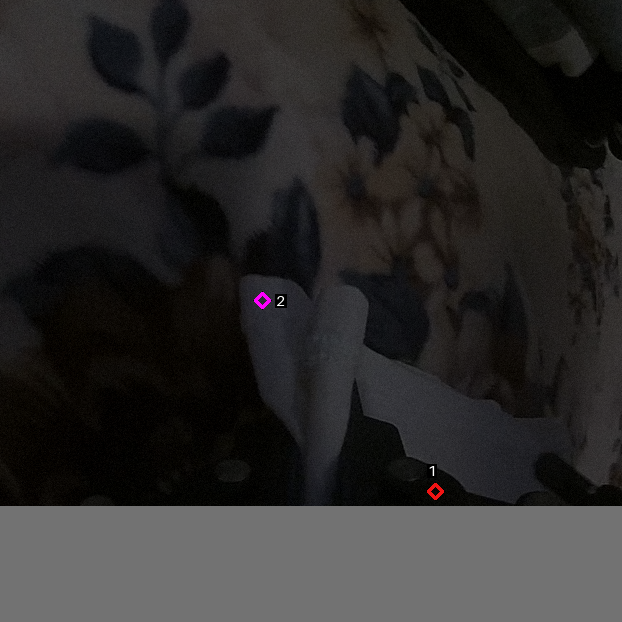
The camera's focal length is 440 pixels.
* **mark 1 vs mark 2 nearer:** mark 1
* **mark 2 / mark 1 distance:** 2.6 inches
